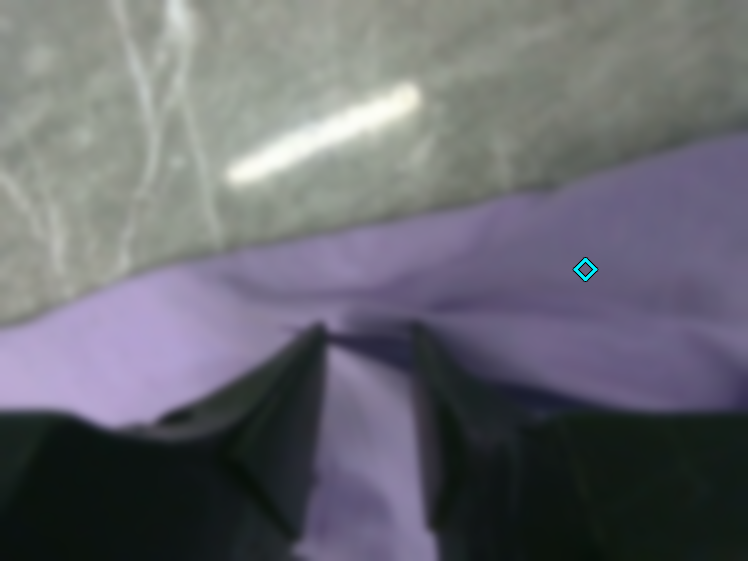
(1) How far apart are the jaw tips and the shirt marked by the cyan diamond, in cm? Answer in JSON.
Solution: {"result_cm": 7.1}
